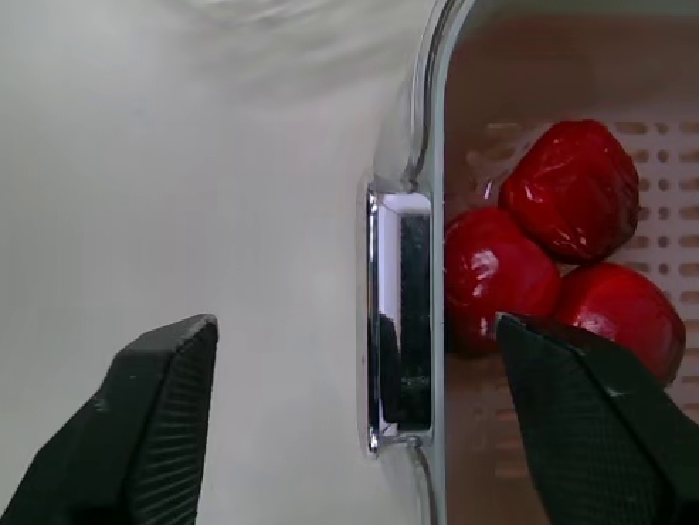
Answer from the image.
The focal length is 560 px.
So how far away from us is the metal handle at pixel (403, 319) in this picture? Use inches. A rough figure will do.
~4 in
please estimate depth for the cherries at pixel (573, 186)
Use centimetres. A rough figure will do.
~12 cm
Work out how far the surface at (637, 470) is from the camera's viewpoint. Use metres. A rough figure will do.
~0.06 m
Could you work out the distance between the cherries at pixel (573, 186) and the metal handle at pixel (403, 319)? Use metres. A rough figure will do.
~0.06 m
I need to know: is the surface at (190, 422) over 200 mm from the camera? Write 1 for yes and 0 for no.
0
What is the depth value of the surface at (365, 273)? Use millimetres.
~96 mm
